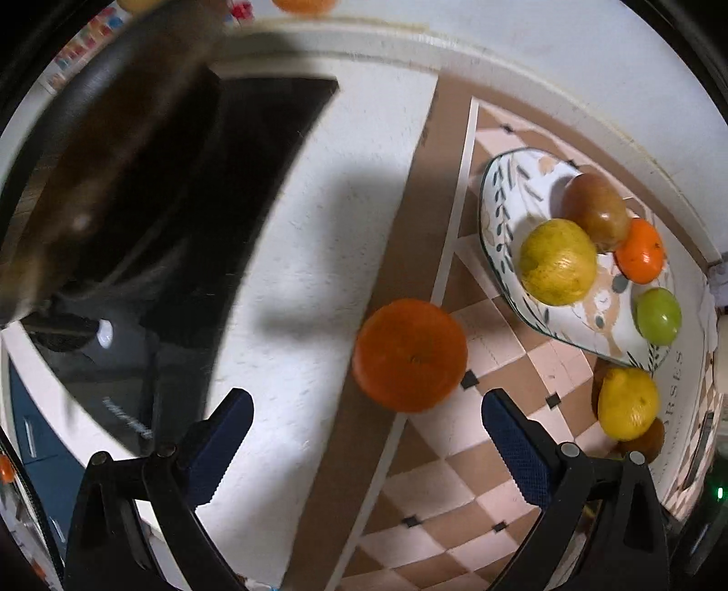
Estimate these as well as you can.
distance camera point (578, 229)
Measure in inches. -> ~5.3 inches
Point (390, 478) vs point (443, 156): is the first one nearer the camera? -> yes
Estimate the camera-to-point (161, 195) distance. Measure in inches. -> ~5.0 inches
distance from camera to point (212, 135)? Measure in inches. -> ~5.6 inches
